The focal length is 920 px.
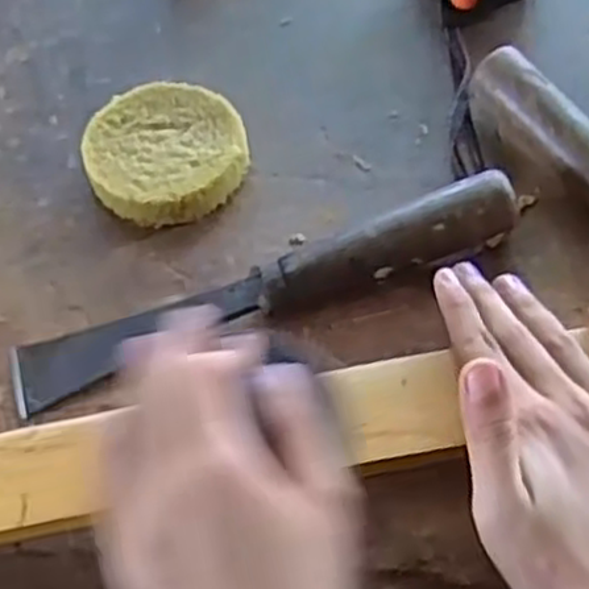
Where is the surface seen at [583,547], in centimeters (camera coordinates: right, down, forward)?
(10.3, 9.0, 32.3)

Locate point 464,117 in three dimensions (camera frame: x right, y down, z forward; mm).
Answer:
(87, -90, 469)

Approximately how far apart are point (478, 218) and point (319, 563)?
0.169 m

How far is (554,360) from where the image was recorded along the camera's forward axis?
366 millimetres

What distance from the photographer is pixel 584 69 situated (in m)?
0.478

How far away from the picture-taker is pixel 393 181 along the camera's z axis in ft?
1.501

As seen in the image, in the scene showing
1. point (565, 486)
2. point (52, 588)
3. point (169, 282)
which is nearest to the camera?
point (565, 486)

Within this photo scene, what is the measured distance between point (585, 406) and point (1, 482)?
0.772ft

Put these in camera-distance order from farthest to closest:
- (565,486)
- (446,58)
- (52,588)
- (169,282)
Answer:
(446,58)
(169,282)
(52,588)
(565,486)

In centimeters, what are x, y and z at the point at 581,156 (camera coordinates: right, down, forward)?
(13.3, -6.4, 42.2)

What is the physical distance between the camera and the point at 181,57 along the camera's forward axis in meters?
0.507

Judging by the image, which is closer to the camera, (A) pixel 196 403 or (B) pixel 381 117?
(A) pixel 196 403

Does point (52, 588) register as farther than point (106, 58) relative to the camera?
No

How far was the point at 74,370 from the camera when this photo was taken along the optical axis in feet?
1.387

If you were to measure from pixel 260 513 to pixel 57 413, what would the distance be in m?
0.130

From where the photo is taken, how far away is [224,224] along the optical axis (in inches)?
17.92

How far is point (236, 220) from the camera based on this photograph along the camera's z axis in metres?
0.455

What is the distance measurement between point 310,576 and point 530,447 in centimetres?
9.2

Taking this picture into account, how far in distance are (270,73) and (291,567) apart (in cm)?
27.6

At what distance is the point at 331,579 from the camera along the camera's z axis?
0.329 m

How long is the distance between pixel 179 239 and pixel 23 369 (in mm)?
95

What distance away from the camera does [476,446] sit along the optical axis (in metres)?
0.331

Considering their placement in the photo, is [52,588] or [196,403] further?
[52,588]
